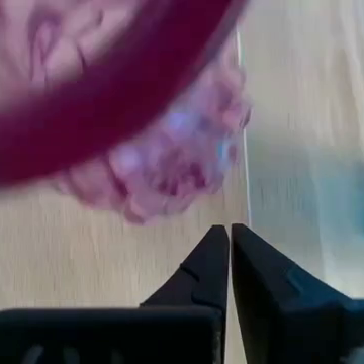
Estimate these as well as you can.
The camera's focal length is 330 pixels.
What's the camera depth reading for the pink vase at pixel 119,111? 161 mm
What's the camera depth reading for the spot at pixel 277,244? 173 mm
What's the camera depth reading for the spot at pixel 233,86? 171 mm
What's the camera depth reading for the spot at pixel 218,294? 61 mm
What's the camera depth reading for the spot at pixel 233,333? 132 mm
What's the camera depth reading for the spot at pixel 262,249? 82 mm
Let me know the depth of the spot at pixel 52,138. 154 mm
